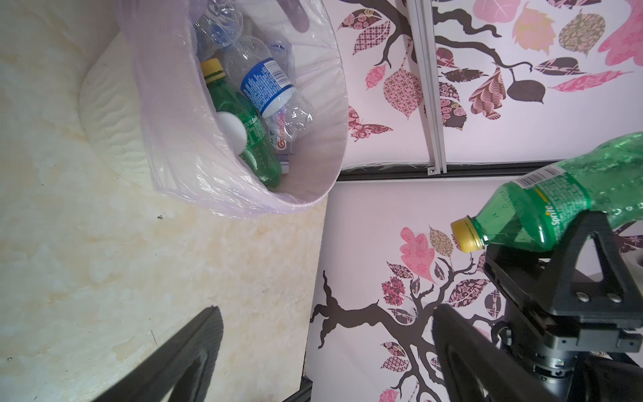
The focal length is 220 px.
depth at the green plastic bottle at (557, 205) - 18 centimetres
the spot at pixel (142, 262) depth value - 37 centimetres
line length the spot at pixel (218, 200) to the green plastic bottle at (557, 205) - 29 centimetres
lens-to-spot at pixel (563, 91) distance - 44 centimetres
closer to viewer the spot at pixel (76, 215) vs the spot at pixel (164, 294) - the spot at pixel (76, 215)
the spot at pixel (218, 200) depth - 21 centimetres
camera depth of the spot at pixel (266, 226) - 62 centimetres
